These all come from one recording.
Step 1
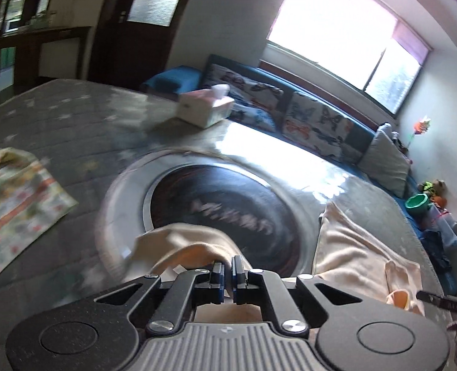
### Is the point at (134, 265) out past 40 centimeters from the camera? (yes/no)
No.

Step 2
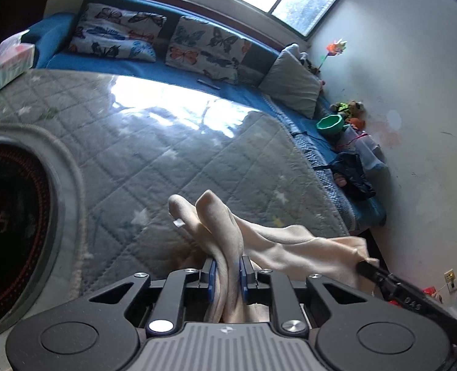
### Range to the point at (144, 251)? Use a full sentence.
The distance from the camera to the point at (144, 251) is 21 centimeters.

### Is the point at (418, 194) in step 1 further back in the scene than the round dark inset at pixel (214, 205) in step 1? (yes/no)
Yes.

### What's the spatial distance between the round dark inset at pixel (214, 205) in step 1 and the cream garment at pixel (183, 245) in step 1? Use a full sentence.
A string stretched from the round dark inset at pixel (214, 205) in step 1 to the cream garment at pixel (183, 245) in step 1 would measure 13 centimeters.

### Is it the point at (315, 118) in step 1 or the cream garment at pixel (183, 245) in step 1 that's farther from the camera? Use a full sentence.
Between the point at (315, 118) in step 1 and the cream garment at pixel (183, 245) in step 1, the object deeper in the scene is the point at (315, 118) in step 1.

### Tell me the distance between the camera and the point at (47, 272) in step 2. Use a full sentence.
The distance from the camera to the point at (47, 272) in step 2 is 14 centimeters.

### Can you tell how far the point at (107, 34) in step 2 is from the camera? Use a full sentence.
Measured from the camera, the point at (107, 34) in step 2 is 107 centimeters away.

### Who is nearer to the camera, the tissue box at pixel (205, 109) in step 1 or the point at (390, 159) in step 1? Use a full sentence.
Looking at the tissue box at pixel (205, 109) in step 1 and the point at (390, 159) in step 1, what sits nearer the lens is the tissue box at pixel (205, 109) in step 1.

